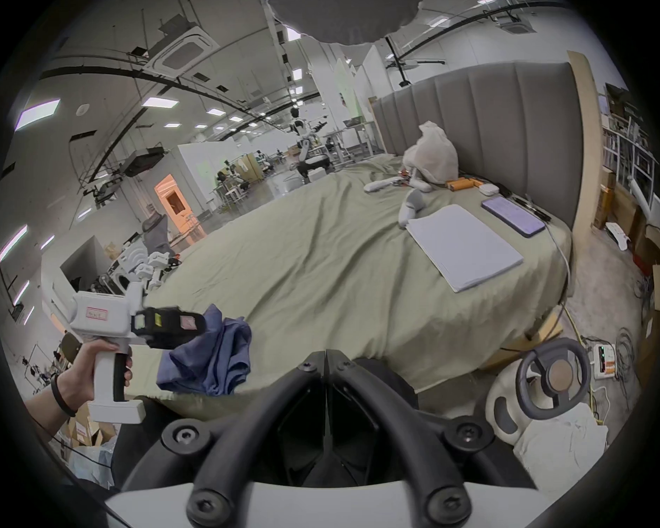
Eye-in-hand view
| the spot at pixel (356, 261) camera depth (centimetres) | 39.6 |
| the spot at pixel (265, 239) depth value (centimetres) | 68.7 |
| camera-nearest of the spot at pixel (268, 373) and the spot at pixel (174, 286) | spot at pixel (268, 373) |
